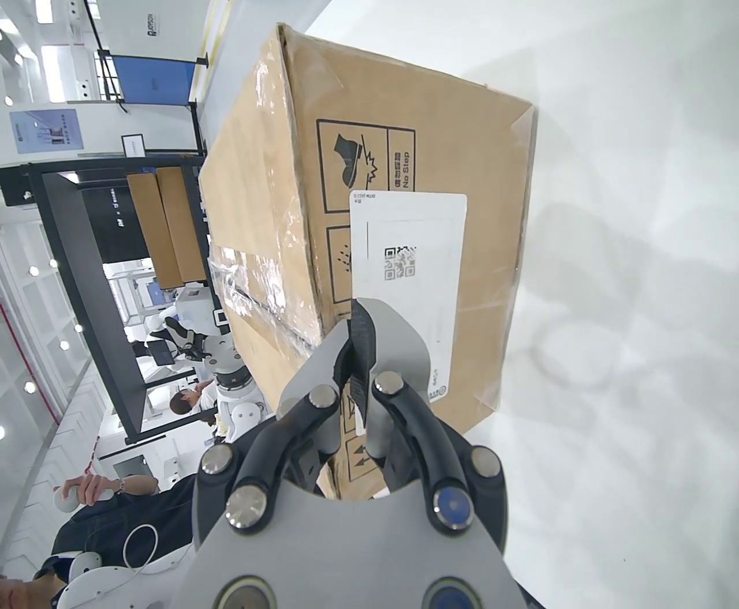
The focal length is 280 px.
What distance is the box at x=370, y=190 from the camera at?

About 124 mm.

The spot at pixel x=608, y=31 is how far from the camera?

About 125 mm.

From the camera, how far is the spot at pixel x=585, y=386?

About 185 mm.

distance camera the spot at pixel x=342, y=82

About 103 mm.

Tell me the distance from the camera to the spot at pixel x=303, y=256.

About 119 mm.

So how far away from us is the spot at pixel x=168, y=169 in this picture?

About 670 mm.

How far back from the lens is the spot at pixel x=67, y=276?

About 614 mm.

